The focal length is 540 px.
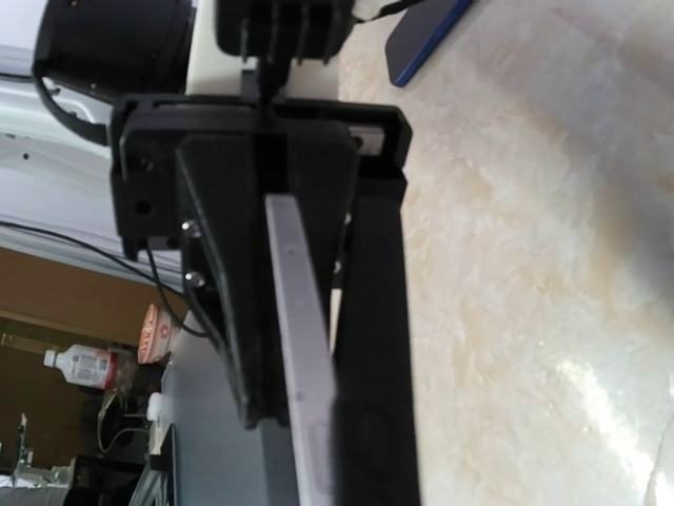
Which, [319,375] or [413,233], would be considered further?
[413,233]

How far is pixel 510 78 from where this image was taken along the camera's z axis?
0.313 m

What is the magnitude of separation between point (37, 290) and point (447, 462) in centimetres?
165.6

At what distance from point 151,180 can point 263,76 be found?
4.7 cm

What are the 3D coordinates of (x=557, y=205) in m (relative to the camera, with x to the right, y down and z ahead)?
(0.113, -0.024, 0.256)

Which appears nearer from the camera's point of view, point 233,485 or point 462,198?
point 462,198

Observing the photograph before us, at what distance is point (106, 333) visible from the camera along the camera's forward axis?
66.34 inches

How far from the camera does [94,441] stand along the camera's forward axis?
4481 millimetres

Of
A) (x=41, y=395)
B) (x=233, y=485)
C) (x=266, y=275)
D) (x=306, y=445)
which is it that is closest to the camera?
(x=306, y=445)

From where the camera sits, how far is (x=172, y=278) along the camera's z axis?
2.898 feet

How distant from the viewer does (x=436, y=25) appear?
1.279ft

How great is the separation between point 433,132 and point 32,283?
1.599m

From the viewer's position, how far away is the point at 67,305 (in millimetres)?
1632

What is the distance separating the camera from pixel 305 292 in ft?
0.317

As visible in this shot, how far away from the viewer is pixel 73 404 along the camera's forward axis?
4.652 meters

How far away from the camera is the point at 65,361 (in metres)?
0.942

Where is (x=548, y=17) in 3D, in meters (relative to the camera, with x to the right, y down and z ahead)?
(0.129, -0.141, 0.293)

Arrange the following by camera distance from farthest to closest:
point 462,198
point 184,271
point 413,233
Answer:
1. point 413,233
2. point 462,198
3. point 184,271

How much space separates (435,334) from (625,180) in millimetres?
143

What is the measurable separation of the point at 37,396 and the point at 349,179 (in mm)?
5141

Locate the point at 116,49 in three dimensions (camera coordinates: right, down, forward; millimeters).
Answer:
(-90, -85, 207)

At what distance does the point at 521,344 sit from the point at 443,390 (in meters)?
0.062

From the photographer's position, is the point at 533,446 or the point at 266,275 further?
the point at 533,446
